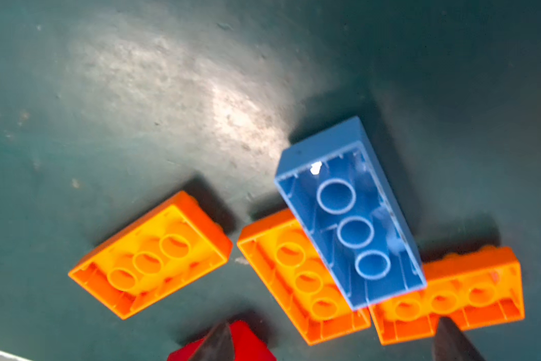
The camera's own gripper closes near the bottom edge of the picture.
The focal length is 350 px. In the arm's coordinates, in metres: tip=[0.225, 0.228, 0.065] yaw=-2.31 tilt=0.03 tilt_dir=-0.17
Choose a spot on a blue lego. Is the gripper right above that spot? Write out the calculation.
Blue lego: pixel (332, 184)
Spot straight below the gripper: (325, 257)
Offset right in the picture: about 0.003 m
Offset up in the picture: about 0.025 m
Picture right, in the arm's axes = (cos(yaw), sin(yaw)) = (cos(-2.31), sin(-2.31)) = (-0.674, -0.739)
Picture up, in the arm's axes = (-sin(yaw), cos(yaw)) = (0.739, -0.674)
Move = offset right * picture right + offset up * picture up = 0.003 * (-0.674, -0.739) + 0.025 * (0.739, -0.674) = (0.016, -0.019) m
Goal = tip + move = (0.225, 0.228) + (0.016, -0.019) = (0.241, 0.209) m
Length of the move = sqrt(0.016^2 + (-0.019)^2) = 0.025 m
Lined up (within 0.02 m)? 0.025 >= 0.02, so no
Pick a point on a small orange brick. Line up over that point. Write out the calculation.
Small orange brick: pixel (472, 291)
Spot straight below the gripper: (325, 257)
Offset right in the picture: about 0.067 m
Offset up in the picture: about -0.031 m
Picture right, in the arm's axes = (cos(yaw), sin(yaw)) = (cos(-2.31), sin(-2.31)) = (-0.674, -0.739)
Picture up, in the arm's axes = (-sin(yaw), cos(yaw)) = (0.739, -0.674)
Move = offset right * picture right + offset up * picture up = 0.067 * (-0.674, -0.739) + (-0.031) * (0.739, -0.674) = (-0.068, -0.029) m
Goal = tip + move = (0.225, 0.228) + (-0.068, -0.029) = (0.157, 0.199) m
Length of the move = sqrt((-0.068)^2 + (-0.029)^2) = 0.074 m
Lined up before the move (within 0.02 m)? 0.074 >= 0.02, so no
